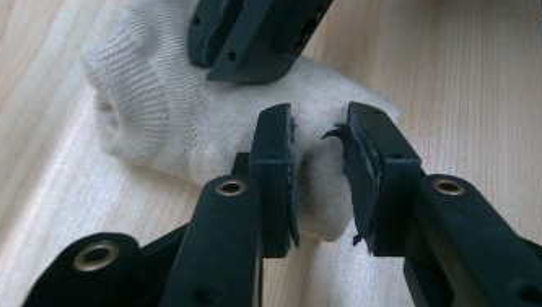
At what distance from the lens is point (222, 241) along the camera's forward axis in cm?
6.0

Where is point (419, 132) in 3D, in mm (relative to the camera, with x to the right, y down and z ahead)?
(59, -8, 137)

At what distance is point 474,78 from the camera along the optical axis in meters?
0.148

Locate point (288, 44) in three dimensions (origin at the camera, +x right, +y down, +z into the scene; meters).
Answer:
(0.005, -0.029, 0.093)

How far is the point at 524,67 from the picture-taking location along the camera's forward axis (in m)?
0.152

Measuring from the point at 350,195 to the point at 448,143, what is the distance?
68 mm

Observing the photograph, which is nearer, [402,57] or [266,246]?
[266,246]

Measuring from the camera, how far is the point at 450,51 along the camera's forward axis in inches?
5.99

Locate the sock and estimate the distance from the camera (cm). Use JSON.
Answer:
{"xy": [194, 119], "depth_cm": 10.2}

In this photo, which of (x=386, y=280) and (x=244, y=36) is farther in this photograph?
(x=386, y=280)

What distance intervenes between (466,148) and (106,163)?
13.5 cm

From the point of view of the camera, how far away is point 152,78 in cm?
9.6

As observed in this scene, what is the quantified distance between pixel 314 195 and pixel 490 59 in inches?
4.67

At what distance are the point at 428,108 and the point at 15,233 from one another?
154 mm

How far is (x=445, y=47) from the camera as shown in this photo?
0.152 metres

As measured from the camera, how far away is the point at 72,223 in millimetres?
119

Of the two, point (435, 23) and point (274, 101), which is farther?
point (435, 23)

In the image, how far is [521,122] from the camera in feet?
0.465
